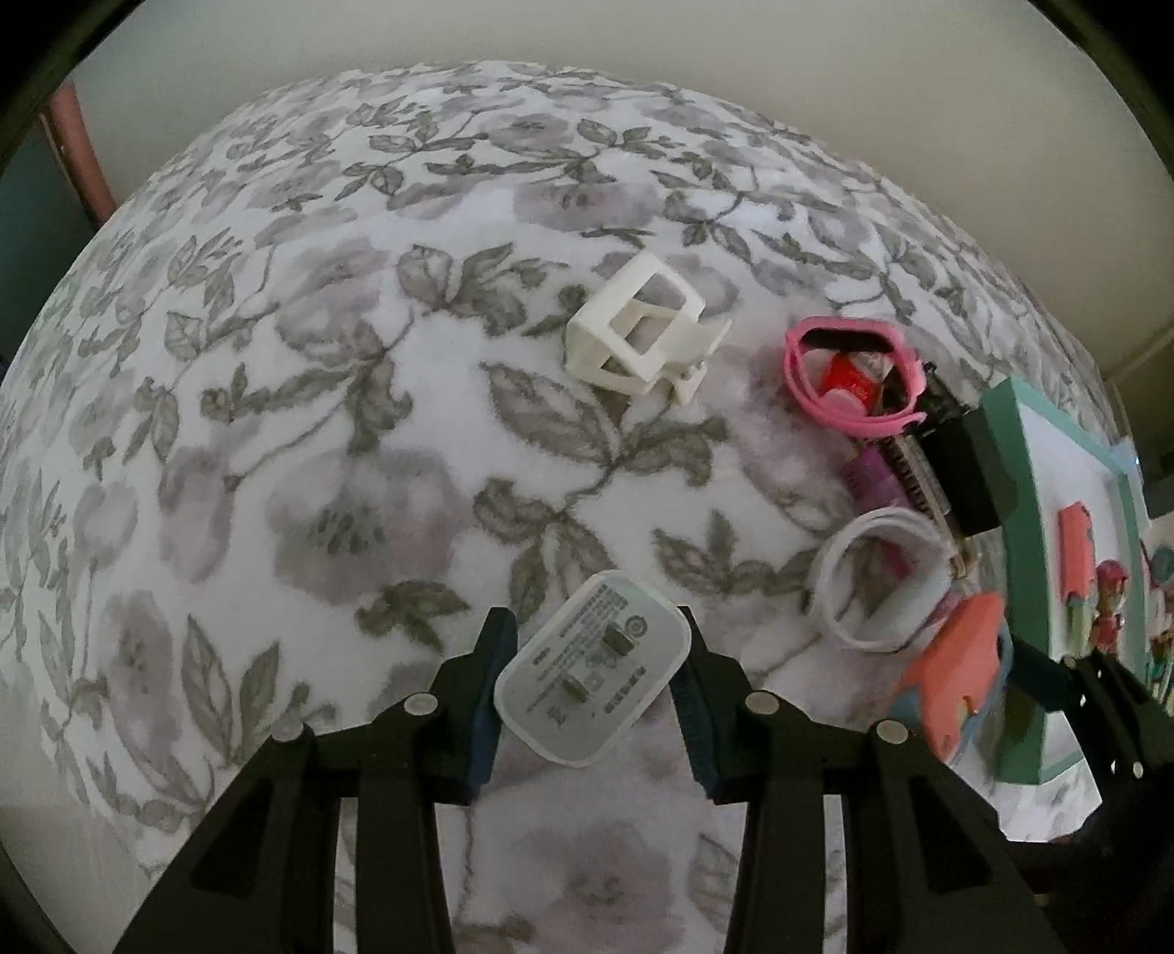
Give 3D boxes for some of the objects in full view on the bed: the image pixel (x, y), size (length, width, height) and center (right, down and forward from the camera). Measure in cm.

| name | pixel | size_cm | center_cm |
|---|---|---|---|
| white plastic bracket | [599, 353] | [5.3, 4.6, 2.8] | [2.4, -5.2, 16.2] |

